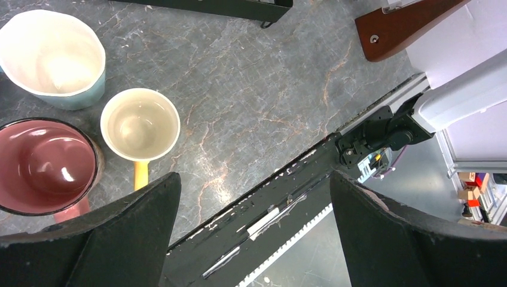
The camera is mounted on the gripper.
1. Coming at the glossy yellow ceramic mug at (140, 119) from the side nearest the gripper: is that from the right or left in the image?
right
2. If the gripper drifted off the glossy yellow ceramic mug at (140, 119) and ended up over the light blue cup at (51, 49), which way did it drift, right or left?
left
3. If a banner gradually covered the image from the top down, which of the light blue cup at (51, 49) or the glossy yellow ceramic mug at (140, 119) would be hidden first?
the light blue cup
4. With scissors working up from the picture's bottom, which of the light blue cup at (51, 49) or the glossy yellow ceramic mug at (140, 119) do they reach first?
the glossy yellow ceramic mug
